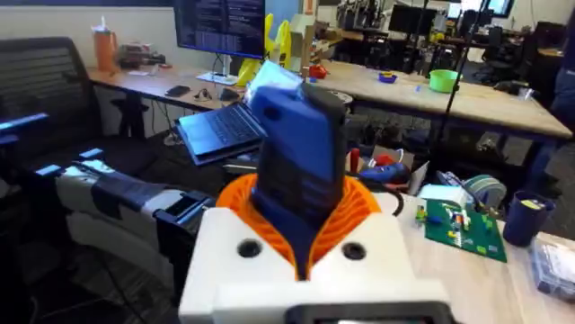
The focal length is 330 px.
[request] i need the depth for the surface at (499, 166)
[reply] 208 cm.
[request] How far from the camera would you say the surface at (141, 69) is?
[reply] 211 cm.
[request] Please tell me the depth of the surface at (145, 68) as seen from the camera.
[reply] 215 cm.
